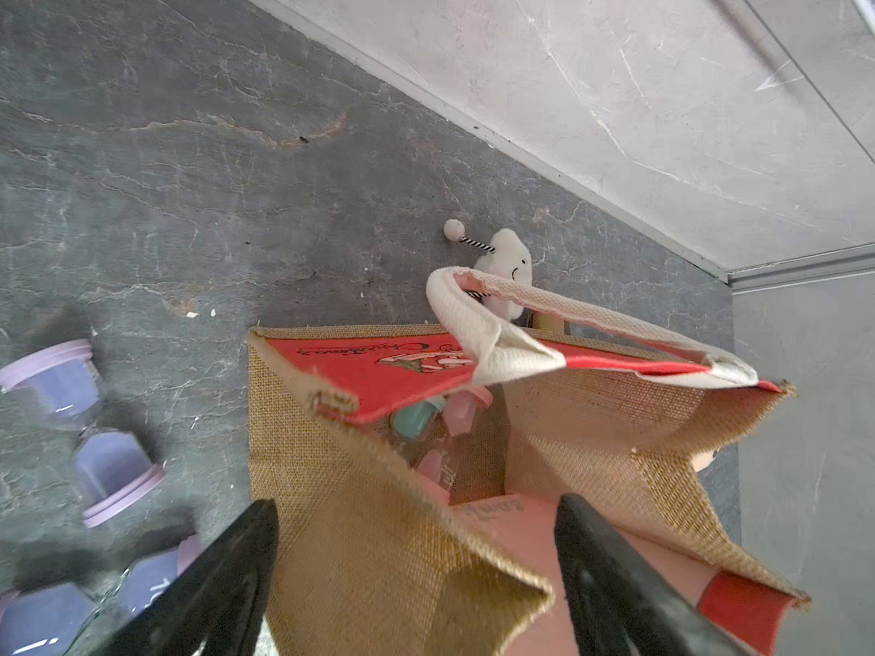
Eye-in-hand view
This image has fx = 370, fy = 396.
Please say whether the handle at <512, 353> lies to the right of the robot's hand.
yes
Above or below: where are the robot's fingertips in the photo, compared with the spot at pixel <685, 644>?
In the photo, the robot's fingertips are above the spot at pixel <685, 644>.
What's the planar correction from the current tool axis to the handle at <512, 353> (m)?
The gripper should go 0.029 metres to the right and 0.027 metres up.
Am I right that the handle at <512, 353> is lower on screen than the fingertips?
No.
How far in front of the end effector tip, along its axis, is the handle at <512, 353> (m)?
Still 0.033 metres.
